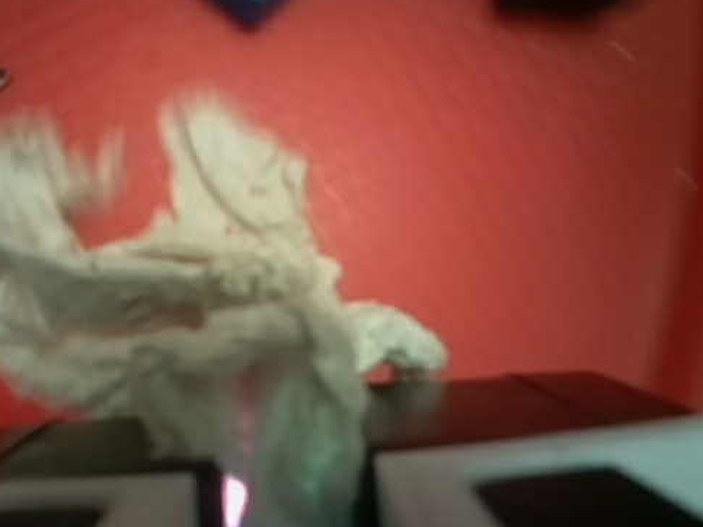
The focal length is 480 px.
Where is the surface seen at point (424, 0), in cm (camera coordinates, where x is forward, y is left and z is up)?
(16.1, -2.4, 8.7)

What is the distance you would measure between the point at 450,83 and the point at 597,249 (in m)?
0.08

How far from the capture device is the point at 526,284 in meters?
0.17

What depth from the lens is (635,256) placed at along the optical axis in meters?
0.17

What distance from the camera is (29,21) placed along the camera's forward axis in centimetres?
13.1

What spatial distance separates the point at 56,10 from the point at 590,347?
0.20 m

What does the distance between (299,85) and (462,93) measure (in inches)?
2.13

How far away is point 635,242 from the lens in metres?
0.18

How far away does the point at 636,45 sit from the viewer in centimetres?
18.0

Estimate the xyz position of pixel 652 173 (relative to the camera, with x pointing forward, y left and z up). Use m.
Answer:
(0.179, -0.108, 0.032)

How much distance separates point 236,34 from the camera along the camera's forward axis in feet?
0.47

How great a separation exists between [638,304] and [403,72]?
11.4 centimetres

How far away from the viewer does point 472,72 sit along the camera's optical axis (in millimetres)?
164

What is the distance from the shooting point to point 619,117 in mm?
177

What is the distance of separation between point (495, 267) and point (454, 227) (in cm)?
1.9

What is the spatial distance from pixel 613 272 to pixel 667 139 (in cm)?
5.5

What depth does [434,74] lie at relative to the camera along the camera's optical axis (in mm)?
161

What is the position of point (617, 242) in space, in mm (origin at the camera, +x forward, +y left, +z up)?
(174, -93, 7)
